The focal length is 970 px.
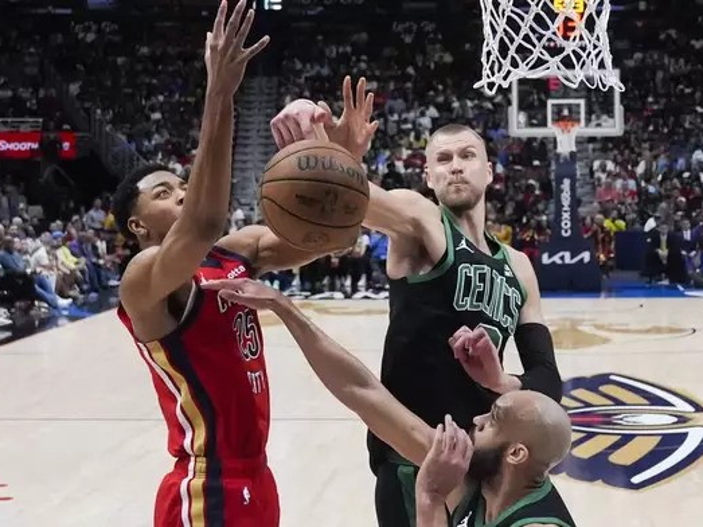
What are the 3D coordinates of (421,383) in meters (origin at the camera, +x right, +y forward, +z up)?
(0.21, 2.88, -0.36)

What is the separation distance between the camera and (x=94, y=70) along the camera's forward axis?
82.2 feet

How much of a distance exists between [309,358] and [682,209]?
17.5 metres

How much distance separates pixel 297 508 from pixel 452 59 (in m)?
21.8

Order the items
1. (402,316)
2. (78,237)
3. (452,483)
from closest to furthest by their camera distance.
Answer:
(452,483) < (402,316) < (78,237)

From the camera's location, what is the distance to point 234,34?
2.13 meters

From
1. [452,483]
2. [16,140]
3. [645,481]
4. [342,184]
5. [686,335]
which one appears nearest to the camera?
[452,483]

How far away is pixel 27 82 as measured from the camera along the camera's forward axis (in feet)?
76.7

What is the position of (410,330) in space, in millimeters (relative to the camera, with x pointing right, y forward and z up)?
(177, 2905, -200)

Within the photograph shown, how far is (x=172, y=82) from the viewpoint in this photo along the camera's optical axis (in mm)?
24803

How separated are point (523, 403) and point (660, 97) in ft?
74.8

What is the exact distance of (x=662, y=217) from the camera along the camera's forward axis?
18.2m

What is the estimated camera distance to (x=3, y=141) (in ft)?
65.7

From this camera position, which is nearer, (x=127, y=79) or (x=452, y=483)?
(x=452, y=483)

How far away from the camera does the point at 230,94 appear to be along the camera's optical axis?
2.16 m

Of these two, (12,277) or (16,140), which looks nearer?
(12,277)

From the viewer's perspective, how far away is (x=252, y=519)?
256 centimetres

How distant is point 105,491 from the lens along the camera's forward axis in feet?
16.7

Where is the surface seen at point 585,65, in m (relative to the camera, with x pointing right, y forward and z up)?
(1.99, 8.23, 1.69)

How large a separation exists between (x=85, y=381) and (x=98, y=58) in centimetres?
1884

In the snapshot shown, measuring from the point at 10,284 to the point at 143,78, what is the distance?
1314 cm

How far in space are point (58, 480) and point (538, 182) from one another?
15.8m

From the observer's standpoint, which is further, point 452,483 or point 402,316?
point 402,316
